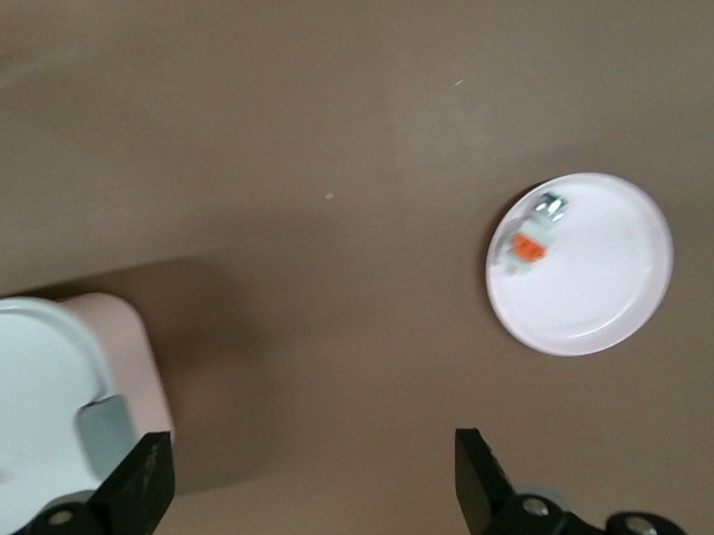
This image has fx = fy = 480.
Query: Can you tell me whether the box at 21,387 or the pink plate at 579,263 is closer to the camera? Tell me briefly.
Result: The box is closer.
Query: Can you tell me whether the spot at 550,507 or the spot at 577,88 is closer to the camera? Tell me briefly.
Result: The spot at 550,507 is closer.
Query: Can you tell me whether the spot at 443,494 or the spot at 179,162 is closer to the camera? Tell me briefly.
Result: The spot at 179,162 is closer.
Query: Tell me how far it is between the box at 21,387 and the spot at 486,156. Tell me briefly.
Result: roughly 18 in
